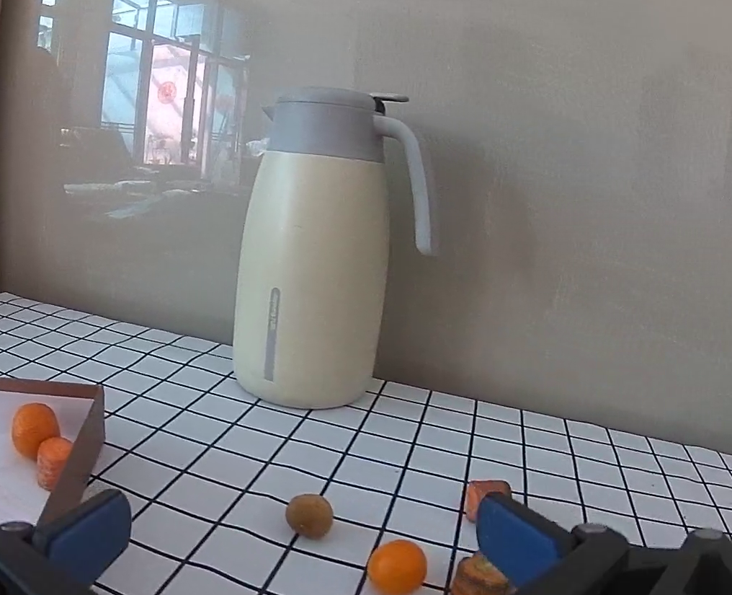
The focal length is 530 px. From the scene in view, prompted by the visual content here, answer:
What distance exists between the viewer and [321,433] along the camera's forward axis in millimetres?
424

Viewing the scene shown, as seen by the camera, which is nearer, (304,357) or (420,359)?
(304,357)

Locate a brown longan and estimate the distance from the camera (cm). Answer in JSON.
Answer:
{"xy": [309, 515], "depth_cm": 29.0}

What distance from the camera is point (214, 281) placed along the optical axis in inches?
24.08

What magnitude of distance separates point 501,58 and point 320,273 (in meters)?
0.290

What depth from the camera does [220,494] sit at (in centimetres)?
32.3

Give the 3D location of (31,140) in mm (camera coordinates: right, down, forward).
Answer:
(-469, -244, 643)

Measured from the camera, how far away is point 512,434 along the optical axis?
1.532 ft

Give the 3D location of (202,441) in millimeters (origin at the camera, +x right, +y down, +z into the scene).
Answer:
(-124, 108, 383)

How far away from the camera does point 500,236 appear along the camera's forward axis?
20.76 inches

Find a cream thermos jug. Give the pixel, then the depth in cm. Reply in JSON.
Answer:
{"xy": [316, 254], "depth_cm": 43.0}

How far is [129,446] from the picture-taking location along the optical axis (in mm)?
358

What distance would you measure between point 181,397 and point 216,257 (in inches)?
8.16

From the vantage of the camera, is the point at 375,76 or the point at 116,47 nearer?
the point at 375,76

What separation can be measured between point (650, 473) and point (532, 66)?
0.400m

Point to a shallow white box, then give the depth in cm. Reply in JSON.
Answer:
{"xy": [88, 448], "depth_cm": 30.3}

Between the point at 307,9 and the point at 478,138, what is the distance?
232 millimetres

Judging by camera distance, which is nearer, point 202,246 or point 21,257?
point 202,246

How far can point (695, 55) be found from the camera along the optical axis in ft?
1.443

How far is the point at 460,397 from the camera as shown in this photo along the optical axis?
22.13 inches

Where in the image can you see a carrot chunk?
(53, 458)
